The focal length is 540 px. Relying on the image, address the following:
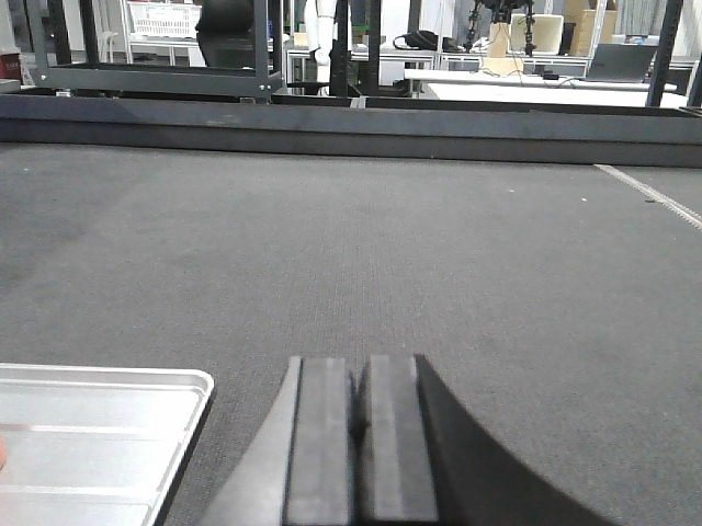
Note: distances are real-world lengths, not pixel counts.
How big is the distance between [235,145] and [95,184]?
252mm

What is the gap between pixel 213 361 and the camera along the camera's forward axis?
14.68 inches

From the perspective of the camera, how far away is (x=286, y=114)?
35.42 inches

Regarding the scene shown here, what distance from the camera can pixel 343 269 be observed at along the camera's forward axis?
0.521 metres

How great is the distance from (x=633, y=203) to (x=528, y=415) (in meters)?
0.524

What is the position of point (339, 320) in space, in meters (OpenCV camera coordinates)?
(-0.009, 0.061, 0.432)

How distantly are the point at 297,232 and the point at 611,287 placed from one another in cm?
32.2

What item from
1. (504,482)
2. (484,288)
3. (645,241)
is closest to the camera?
(504,482)

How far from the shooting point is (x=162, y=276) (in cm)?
49.2

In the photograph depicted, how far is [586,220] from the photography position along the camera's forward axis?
67.0cm

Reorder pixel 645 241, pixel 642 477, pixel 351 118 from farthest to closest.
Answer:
pixel 351 118 > pixel 645 241 > pixel 642 477

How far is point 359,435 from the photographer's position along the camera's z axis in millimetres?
86

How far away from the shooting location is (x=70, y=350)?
1.240 feet

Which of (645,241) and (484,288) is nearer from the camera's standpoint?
(484,288)

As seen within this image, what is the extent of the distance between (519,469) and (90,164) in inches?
33.88

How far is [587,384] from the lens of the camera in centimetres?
36.2

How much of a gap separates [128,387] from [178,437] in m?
0.061

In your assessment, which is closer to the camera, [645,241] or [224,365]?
[224,365]

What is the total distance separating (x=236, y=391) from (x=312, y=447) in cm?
27.6

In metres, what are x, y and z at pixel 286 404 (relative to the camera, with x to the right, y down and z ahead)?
(-0.011, 0.027, 0.092)

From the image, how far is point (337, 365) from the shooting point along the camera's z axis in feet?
0.334

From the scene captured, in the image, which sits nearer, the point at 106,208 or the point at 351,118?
the point at 106,208

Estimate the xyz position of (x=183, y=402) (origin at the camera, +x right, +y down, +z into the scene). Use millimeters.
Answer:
(-101, 96, 326)
